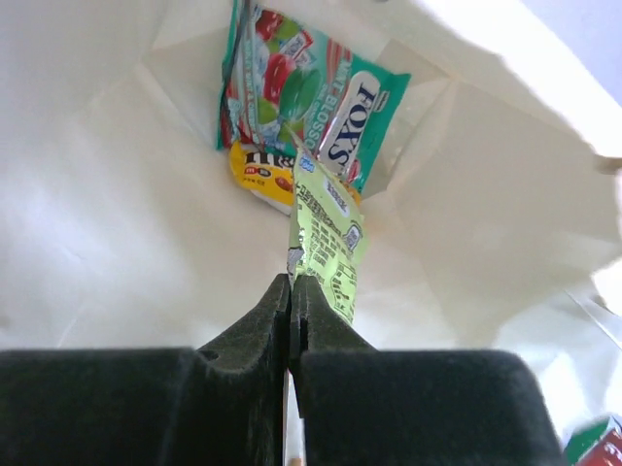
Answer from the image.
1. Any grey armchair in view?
No.
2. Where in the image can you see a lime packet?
(328, 238)
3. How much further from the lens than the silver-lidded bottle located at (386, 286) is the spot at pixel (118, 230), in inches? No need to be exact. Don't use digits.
Not in frame.
